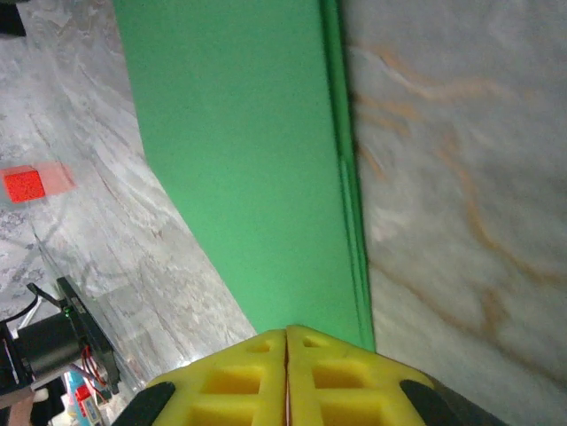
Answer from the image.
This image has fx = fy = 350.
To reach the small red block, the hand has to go left.
